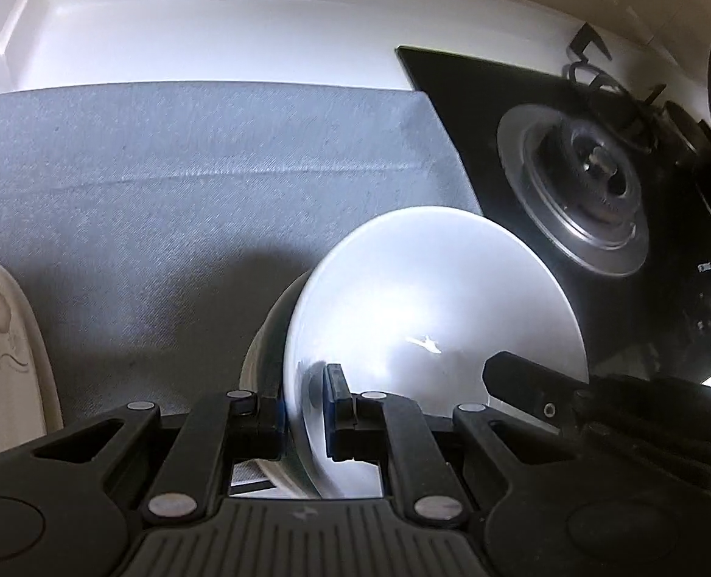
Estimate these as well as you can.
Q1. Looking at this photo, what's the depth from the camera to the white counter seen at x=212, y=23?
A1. Somewhere near 0.359 m.

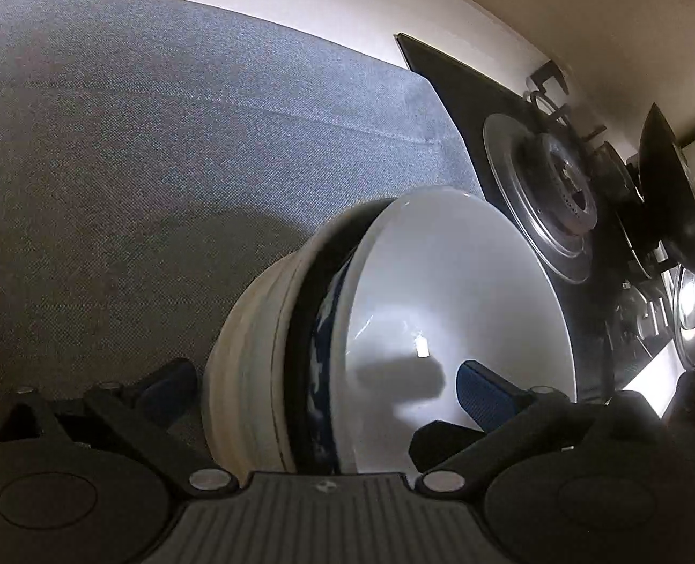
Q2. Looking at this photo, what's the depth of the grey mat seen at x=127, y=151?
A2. Somewhere near 0.159 m.

